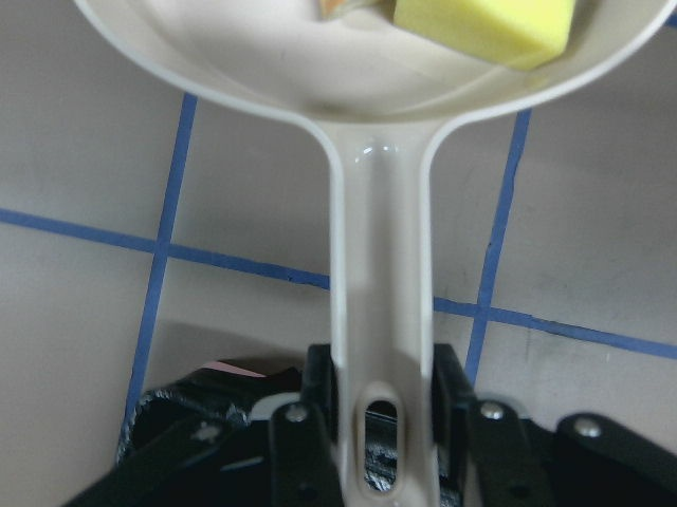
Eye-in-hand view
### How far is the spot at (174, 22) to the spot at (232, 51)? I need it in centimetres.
I get 2.4 centimeters.

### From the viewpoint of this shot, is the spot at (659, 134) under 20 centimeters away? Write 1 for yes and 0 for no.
0

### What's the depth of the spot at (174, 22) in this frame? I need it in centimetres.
Roughly 19.5 centimeters.

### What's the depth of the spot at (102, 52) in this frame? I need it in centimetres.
Depth: 35.6 centimeters.

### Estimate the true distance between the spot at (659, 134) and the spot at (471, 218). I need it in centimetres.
15.3 centimeters

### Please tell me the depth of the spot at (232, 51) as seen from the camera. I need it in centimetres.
20.1 centimeters from the camera.

